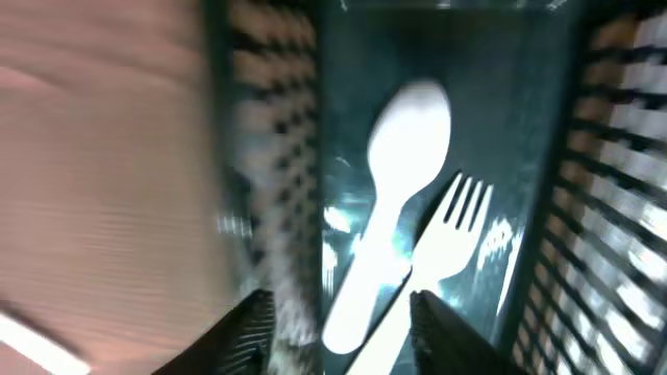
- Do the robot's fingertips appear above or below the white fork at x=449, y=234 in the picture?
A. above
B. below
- B. below
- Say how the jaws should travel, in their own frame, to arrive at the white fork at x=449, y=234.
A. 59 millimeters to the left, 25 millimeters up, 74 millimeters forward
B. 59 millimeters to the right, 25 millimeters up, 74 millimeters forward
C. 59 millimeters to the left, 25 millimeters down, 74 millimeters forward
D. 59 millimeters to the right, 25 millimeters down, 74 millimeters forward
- D. 59 millimeters to the right, 25 millimeters down, 74 millimeters forward
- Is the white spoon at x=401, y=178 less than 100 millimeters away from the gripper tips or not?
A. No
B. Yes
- B. Yes
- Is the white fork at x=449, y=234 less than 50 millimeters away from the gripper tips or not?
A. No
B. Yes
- A. No
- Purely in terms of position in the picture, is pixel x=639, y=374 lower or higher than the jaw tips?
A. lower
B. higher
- A. lower
